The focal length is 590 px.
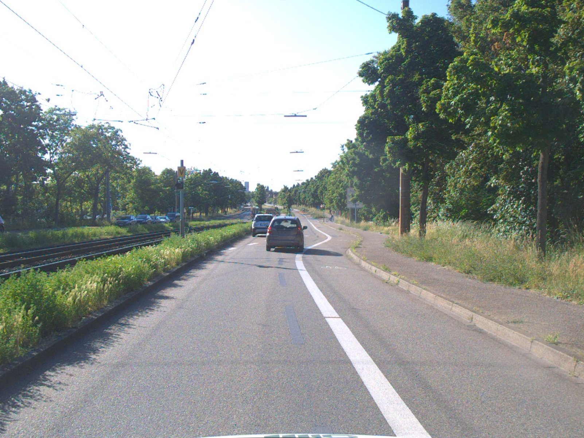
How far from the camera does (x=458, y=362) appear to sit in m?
6.49

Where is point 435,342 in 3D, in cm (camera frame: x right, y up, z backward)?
(180, -149, -746)

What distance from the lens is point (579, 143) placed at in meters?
19.8

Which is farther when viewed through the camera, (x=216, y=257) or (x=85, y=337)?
(x=216, y=257)

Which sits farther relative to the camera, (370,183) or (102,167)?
(102,167)

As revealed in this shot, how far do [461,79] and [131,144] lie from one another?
2714 inches

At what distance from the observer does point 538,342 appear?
23.2 feet

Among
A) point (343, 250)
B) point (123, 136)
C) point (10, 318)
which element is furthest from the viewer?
point (123, 136)

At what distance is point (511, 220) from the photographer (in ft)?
94.3

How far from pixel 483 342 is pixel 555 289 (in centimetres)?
400

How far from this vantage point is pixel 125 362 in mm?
6281

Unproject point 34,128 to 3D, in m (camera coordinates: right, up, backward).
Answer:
(-26.62, 8.93, -60.44)

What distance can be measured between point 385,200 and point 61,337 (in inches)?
1995

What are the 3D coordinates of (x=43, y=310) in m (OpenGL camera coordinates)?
(-2.99, -1.05, -7.04)

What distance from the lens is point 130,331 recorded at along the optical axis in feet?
25.7

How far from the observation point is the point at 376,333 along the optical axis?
7997 millimetres

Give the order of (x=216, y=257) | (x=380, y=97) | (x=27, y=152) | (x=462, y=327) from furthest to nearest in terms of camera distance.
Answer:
(x=27, y=152) > (x=380, y=97) > (x=216, y=257) > (x=462, y=327)

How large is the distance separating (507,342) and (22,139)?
6473cm

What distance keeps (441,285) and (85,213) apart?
222 ft

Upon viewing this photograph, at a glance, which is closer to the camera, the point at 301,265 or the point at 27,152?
the point at 301,265

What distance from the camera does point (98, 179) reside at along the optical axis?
7536cm

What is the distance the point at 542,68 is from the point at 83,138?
57364 mm

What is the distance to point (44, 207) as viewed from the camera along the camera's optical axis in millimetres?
68182
